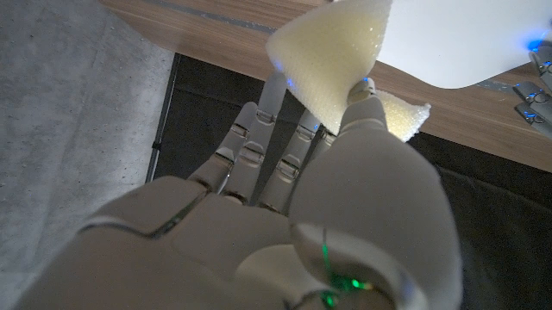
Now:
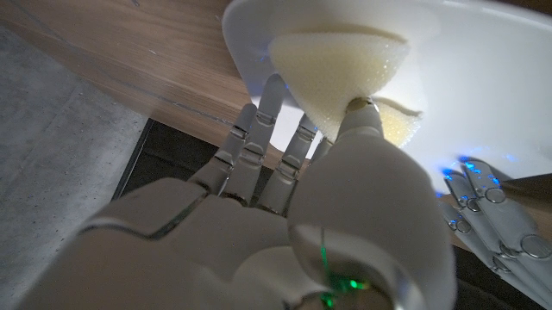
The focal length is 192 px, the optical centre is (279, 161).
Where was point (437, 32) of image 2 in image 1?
out of view
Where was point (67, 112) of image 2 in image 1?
[105, 48]
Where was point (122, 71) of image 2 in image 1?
out of view
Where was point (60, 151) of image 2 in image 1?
[108, 87]
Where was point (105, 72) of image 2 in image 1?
out of view
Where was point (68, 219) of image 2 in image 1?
[126, 151]
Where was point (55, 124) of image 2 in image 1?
[99, 60]
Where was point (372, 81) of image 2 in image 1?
moved
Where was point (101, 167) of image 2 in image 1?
[142, 105]
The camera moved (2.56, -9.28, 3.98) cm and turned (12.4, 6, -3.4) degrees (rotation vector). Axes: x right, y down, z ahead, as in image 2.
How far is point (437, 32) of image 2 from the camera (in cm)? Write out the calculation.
Match in image 1: out of view, so can't triangulate
Depth by eye ~ 6.9 cm
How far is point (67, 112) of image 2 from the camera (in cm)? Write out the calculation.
Match in image 1: (105, 48)
Lens distortion: small, but non-square pixels can throw off triangulation
Depth by eye ~ 52.8 cm
